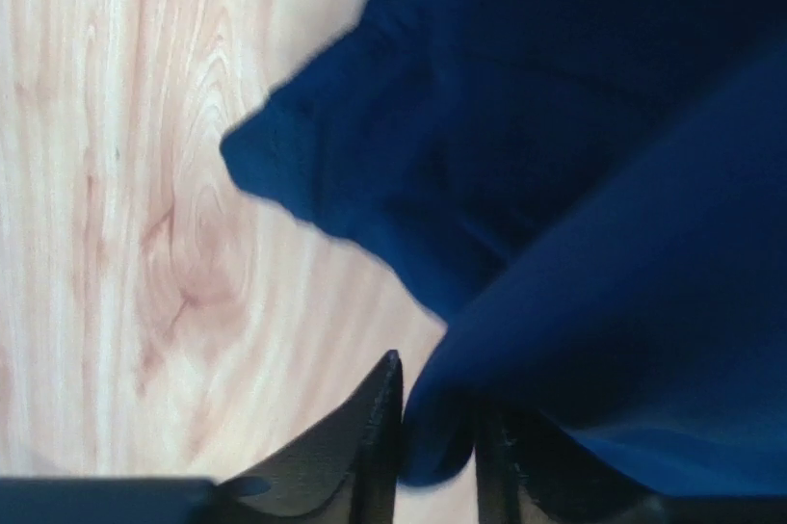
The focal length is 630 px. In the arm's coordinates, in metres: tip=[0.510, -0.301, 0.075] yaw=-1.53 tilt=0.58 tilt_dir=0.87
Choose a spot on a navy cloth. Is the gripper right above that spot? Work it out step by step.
Navy cloth: pixel (674, 144)
Where the gripper would land: (516, 270)
Gap right in the image ≈ 0.040 m
Gap up in the image ≈ 0.047 m
Image right, in the arm's axes = (cos(yaw), sin(yaw)) = (cos(-1.53), sin(-1.53)) = (0.041, -0.999)
Image up, in the arm's axes = (-sin(yaw), cos(yaw)) = (0.999, 0.041)
Move = gap right × image right + gap up × image up = 0.040 × (0.041, -0.999) + 0.047 × (0.999, 0.041) = (0.049, -0.038) m
New position = tip + move = (0.510, -0.301) + (0.049, -0.038) = (0.559, -0.339) m
Length of the move = √(0.049² + (-0.038)²) = 0.062 m
Lined up (within 0.02 m)? 0.062 ≥ 0.02, so no
